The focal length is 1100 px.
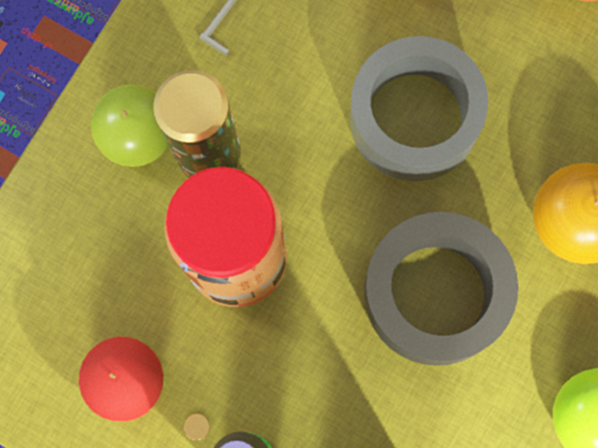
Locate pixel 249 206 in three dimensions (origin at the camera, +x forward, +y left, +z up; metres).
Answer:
(0.740, 0.034, 0.011)

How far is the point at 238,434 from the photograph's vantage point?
2.515 ft

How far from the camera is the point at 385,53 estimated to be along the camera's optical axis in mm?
868

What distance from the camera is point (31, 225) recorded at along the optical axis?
895 mm

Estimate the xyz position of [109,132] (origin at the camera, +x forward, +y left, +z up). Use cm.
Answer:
(85.1, 14.8, 7.2)

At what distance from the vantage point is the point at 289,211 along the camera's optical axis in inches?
35.16

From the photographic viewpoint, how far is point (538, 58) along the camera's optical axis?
914 mm

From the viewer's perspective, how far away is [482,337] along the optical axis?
2.695 feet

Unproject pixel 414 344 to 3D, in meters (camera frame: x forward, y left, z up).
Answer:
(0.821, -0.086, -0.090)

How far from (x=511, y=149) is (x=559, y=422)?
0.225m

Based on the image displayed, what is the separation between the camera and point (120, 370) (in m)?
0.810

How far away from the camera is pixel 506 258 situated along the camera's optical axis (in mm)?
833

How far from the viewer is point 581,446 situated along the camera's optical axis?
2.625ft
